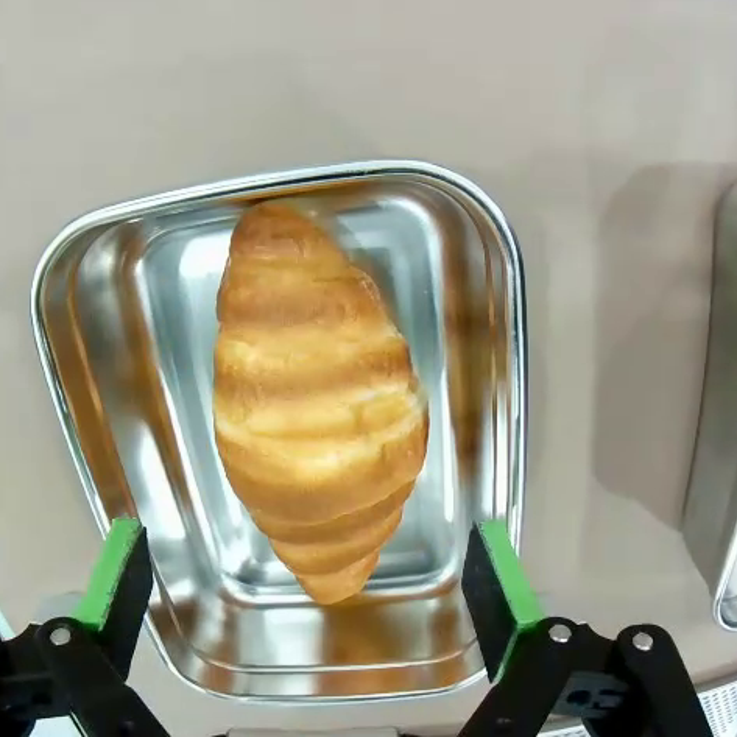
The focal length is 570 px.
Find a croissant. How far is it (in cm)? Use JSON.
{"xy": [318, 410], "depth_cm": 15.5}
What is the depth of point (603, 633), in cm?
24.1
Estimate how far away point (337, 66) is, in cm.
16.2
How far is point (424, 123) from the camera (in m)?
0.167
